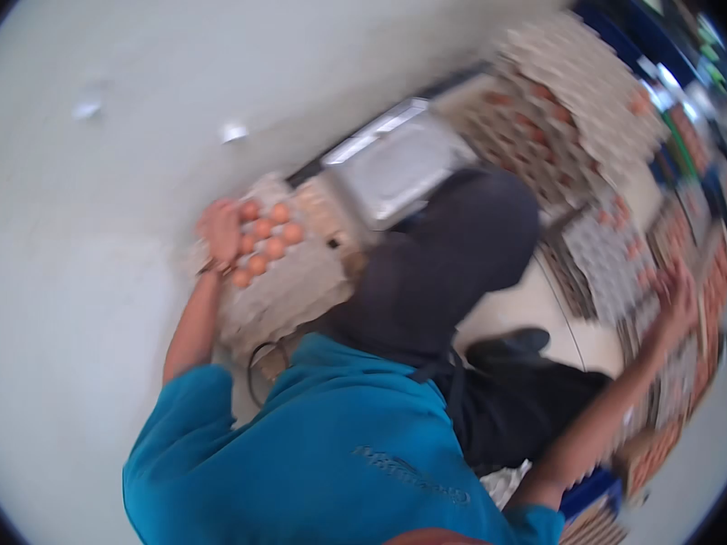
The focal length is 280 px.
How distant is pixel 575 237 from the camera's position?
21.81 inches

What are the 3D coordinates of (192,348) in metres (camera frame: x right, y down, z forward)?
(-0.252, 0.115, 0.348)

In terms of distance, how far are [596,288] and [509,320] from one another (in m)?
0.313

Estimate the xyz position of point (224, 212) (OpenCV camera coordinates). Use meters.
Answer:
(-0.256, -0.109, 0.461)

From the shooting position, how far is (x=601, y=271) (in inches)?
20.69

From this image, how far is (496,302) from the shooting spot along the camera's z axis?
789 millimetres

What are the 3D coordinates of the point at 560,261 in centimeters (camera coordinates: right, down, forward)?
(54.9, -2.7, 64.0)

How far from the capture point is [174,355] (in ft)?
1.070

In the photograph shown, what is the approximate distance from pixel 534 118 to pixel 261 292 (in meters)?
0.602

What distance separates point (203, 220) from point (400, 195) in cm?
44.2

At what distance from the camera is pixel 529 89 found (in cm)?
32.1

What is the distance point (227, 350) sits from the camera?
534 millimetres

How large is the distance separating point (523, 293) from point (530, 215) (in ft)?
1.778

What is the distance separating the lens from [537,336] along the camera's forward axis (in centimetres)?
68.6

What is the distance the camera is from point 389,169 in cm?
66.3

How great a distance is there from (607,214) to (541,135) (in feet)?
1.239

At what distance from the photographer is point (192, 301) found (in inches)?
15.02
